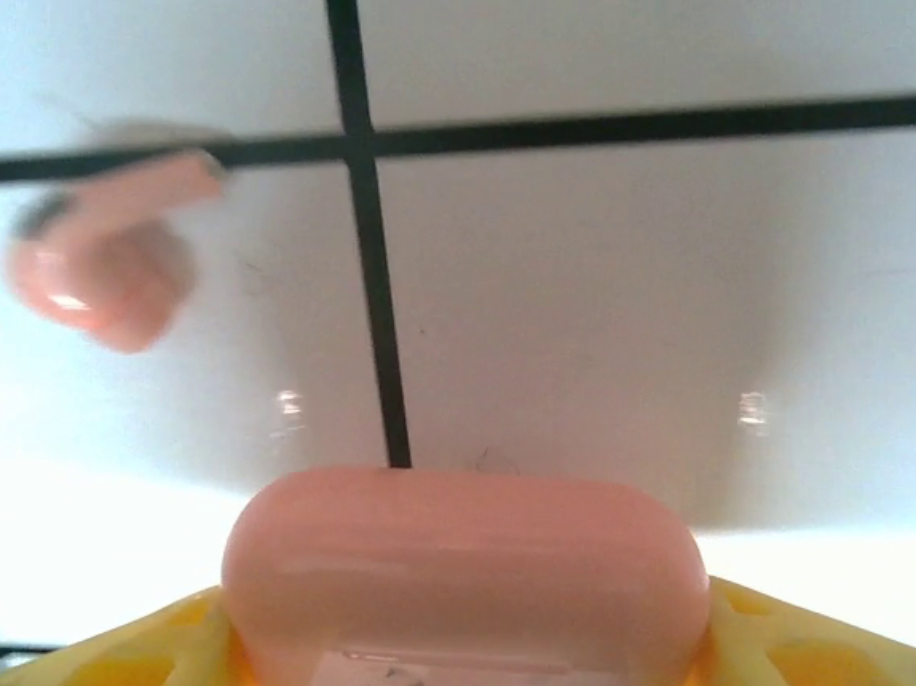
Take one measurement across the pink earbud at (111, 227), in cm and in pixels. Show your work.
Physical size ≈ 2.3 cm
Edge pixels: (79, 329), (131, 166)
Size in pixels = √((131 − 79)² + (329 − 166)²) = 171 px
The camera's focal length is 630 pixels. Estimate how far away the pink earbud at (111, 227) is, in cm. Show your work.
Depth = focal length × physical size ÷ size in pixels = 630 × 2.3 ÷ 171 = 8.5 cm
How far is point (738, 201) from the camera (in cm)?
7.9
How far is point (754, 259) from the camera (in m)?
0.08
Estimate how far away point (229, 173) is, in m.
0.09
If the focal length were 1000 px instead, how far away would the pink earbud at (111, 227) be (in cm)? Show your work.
Depth = focal length × physical size ÷ size in pixels = 1000 × 2.3 ÷ 171 = 13.5 cm
